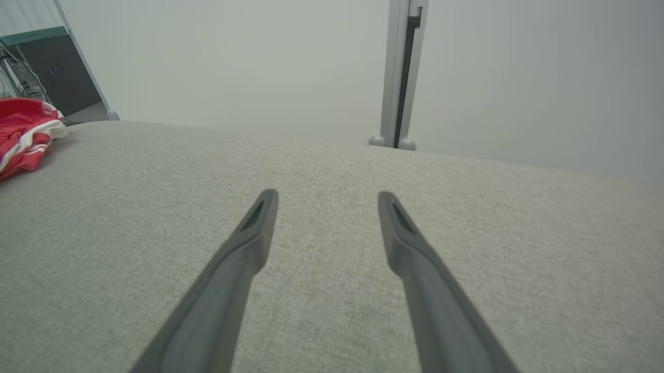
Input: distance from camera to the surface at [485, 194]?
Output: About 22.8 cm.
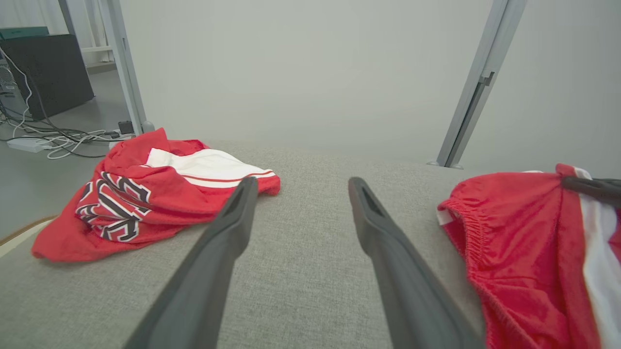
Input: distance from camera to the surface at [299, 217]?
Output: About 26.8 cm.
